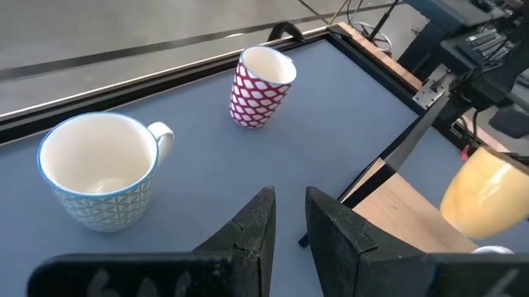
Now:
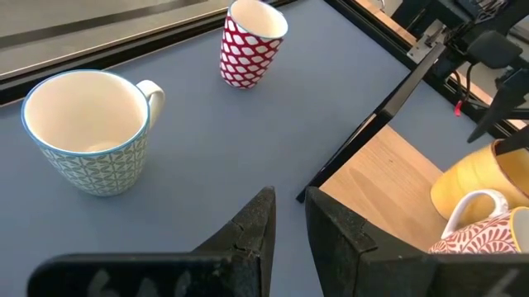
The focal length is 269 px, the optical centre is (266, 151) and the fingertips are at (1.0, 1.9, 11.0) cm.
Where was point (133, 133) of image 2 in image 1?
[140, 175]
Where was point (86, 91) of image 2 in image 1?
[99, 133]
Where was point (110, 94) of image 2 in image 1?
[122, 136]
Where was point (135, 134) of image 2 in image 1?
[142, 177]
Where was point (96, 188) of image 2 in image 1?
[99, 226]
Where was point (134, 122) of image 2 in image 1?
[142, 164]
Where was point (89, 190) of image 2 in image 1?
[93, 228]
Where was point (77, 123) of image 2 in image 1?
[88, 162]
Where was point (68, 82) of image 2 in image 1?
[83, 125]
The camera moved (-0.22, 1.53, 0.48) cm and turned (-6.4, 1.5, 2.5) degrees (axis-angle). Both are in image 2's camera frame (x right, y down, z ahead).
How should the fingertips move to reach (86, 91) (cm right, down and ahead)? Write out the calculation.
Same point in image 1: (99, 133)
Lens distortion: small
Corrected for the turn = (99, 133) rotated by (6.4, -1.5, -2.5) degrees = (86, 110)
Parallax in y = 110 − 91 = 19 px
Pixels from centre = 110 − 151 = -41 px
Depth = (focal length × move down − pixels from centre × move ahead) / parallax = (269 × 1.53 − (-41) × 0.48) / 19 = (411.57 − (-19.68)) / 19 = 431.25 / 19 = 22.7 cm
Right of the camera ≈ -15.4 cm
Down from the camera ≈ -5.1 cm
Offset = (right, down, depth) − fingertips = (-15.4, -5.1, 22.7) − (1.0, 1.9, 11.0) = (-16.4, -7.0, 11.7) cm
Between the fingers? no
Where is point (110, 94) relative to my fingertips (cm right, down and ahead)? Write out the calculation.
Same point in image 1: (122, 136)
Lens distortion: small
Corrected for the turn = (122, 136) rotated by (6.4, -1.5, -2.5) degrees = (110, 112)
Parallax in y = 112 − 94 = 18 px
Pixels from centre = 112 − 151 = -39 px
Depth = (focal length × move down − pixels from centre × move ahead) / parallax = (269 × 1.53 − (-39) × 0.48) / 18 = (411.57 − (-18.72)) / 18 = 430.29 / 18 = 23.9 cm
Right of the camera ≈ -14.1 cm
Down from the camera ≈ -5.1 cm
Offset = (right, down, depth) − fingertips = (-14.1, -5.1, 23.9) − (1.0, 1.9, 11.0) = (-15.1, -7.0, 12.9) cm
Between the fingers? no
